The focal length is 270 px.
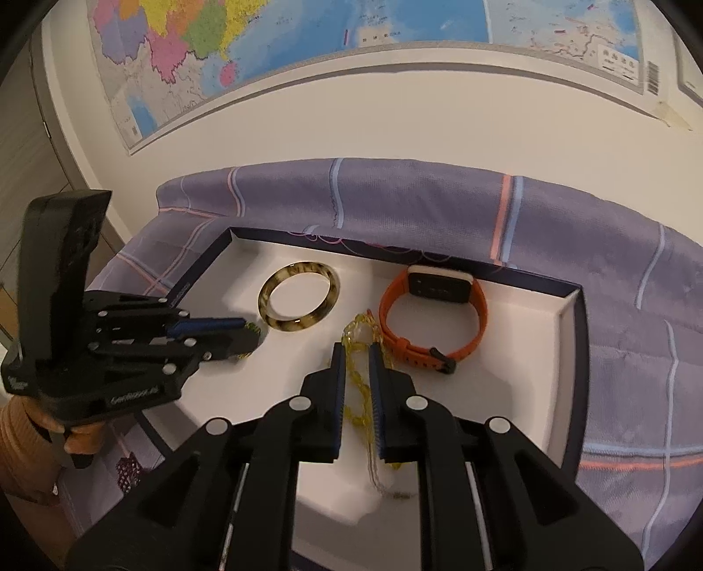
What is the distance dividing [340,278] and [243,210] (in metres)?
0.237

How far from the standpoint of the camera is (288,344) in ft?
0.578

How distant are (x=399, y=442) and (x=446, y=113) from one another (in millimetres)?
228

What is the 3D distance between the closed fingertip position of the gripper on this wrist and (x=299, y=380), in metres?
0.051

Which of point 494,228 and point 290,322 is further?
point 494,228

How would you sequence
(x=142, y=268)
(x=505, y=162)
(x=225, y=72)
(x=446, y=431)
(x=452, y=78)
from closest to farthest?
(x=446, y=431)
(x=452, y=78)
(x=505, y=162)
(x=225, y=72)
(x=142, y=268)

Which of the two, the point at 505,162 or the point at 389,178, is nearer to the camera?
the point at 505,162

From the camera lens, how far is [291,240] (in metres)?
0.218

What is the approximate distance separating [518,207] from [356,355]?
173mm

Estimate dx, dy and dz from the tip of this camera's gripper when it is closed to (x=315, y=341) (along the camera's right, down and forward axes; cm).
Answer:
(-2.7, 0.2, 4.5)

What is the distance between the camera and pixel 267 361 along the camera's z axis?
0.170 meters

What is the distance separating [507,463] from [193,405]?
7.61 inches

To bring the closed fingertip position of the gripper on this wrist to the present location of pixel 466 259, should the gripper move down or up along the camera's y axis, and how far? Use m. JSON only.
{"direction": "up", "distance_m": 0.051}

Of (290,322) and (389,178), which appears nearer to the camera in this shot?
(290,322)

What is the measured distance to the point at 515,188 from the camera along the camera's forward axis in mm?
183

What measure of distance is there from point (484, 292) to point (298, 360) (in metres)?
0.128

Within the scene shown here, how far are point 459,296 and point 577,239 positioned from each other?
0.133m

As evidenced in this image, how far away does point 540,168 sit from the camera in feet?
0.568

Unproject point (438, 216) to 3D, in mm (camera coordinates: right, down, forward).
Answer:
(76, -60, 231)

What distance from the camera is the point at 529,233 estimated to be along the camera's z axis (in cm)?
19.4

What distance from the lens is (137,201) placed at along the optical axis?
0.666m

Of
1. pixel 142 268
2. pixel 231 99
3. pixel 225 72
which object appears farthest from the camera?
pixel 142 268

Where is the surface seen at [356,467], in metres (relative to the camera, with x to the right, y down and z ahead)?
(0.001, 0.096, 0.117)

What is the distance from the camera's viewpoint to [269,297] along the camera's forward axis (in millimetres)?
208

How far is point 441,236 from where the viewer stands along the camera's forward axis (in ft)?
0.789

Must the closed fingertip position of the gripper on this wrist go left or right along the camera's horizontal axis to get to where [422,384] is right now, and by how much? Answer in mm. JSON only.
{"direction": "right", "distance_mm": 37}

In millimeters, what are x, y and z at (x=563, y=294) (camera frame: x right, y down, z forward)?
(131, 7, 132)
